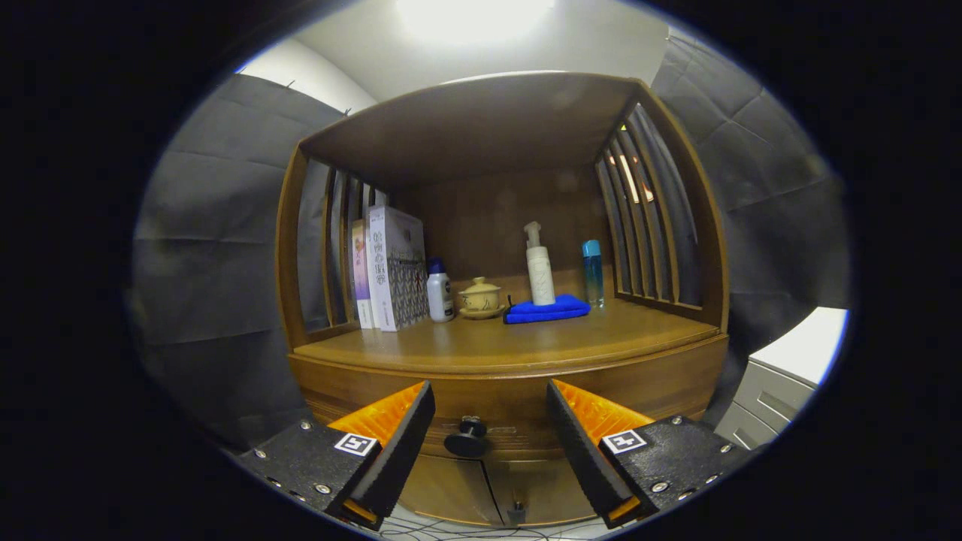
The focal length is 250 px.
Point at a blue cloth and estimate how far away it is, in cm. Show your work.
Pixel: (569, 306)
Endpoints: (505, 314), (588, 303)
Size in pixels = sqrt((588 - 505)^2 + (314 - 303)^2) = 84 px
Actual size: about 13.7 cm
Distance = focal length * actual size / size in pixels = 250 * 13.7 / 84 = 40.8 cm
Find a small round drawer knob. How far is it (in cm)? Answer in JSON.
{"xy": [466, 444], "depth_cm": 16.6}
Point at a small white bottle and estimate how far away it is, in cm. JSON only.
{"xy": [439, 284], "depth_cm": 45.3}
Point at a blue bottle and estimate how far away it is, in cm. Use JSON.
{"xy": [589, 249], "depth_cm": 44.0}
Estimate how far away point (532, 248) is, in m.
0.48
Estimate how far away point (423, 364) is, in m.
0.23
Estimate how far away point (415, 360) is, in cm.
24.2
